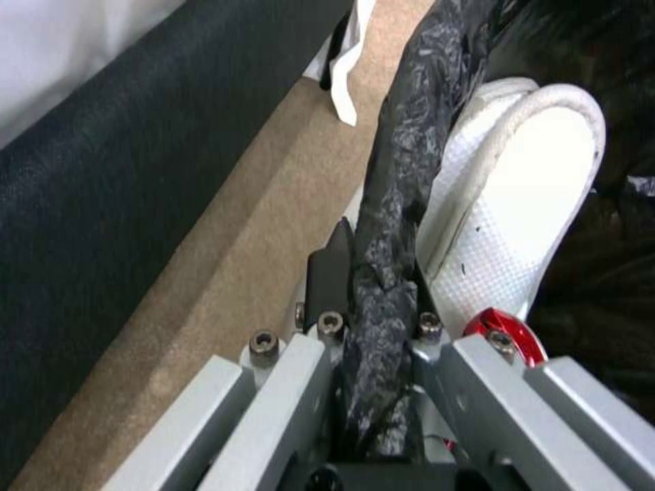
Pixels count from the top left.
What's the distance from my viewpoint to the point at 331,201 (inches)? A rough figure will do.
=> 24 in
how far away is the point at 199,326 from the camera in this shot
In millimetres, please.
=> 439 mm
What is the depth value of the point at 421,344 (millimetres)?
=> 95 mm
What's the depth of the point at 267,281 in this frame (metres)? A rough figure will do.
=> 0.50 m
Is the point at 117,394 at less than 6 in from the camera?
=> no
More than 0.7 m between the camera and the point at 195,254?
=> no
